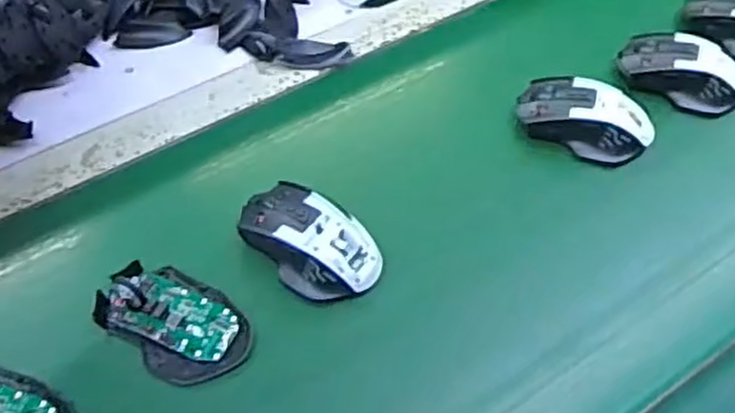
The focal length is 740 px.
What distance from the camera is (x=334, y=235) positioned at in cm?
55.7

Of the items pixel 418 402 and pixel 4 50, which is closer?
pixel 418 402

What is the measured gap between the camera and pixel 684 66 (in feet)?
2.217

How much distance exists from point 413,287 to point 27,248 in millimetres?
303

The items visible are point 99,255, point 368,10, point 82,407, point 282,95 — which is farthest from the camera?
point 368,10

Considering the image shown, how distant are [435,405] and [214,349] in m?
0.173

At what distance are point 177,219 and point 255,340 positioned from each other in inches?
4.97

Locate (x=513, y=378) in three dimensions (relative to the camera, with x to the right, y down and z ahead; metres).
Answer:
(0.113, 0.134, 0.580)

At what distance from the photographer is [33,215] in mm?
583

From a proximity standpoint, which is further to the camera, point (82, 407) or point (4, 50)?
point (4, 50)

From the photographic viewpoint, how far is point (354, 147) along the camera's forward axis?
2.201ft

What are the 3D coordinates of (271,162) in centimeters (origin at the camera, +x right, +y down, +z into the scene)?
(-8.4, -3.8, 64.3)

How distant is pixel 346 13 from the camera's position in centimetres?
75.5

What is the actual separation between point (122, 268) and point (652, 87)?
498 mm

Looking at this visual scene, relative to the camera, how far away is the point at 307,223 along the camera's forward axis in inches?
21.72

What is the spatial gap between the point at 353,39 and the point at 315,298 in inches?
11.27

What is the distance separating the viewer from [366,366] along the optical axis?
0.565 meters

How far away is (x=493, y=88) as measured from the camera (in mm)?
706

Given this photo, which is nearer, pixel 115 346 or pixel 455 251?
pixel 115 346

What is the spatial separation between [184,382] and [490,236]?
0.292 meters

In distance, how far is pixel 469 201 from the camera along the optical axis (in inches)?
26.17

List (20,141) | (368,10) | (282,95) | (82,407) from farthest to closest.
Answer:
(368,10) > (282,95) > (20,141) > (82,407)

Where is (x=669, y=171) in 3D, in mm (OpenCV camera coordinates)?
(283, -33, 704)
